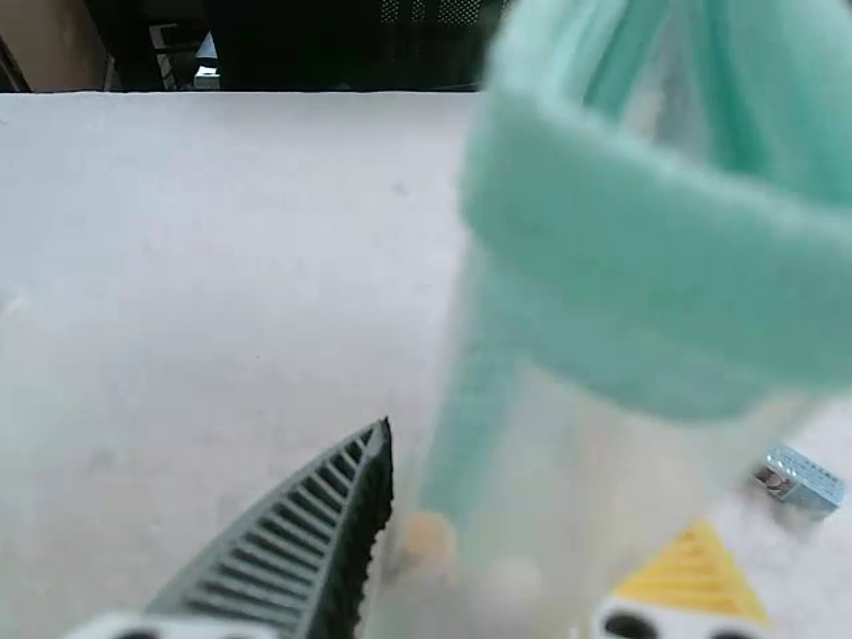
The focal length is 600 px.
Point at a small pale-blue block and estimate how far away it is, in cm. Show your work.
Location: (799, 477)
Endpoints: (788, 505), (814, 462)
Size in the image = sqrt((814 - 788)^2 + (505 - 462)^2) = 50 px
True size: about 2.2 cm
Distance from the camera = focal length * true size / size in the image = 600 * 2.2 / 50 = 26.4 cm
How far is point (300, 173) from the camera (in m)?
0.379
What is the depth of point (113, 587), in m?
0.212
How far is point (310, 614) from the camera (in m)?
0.082
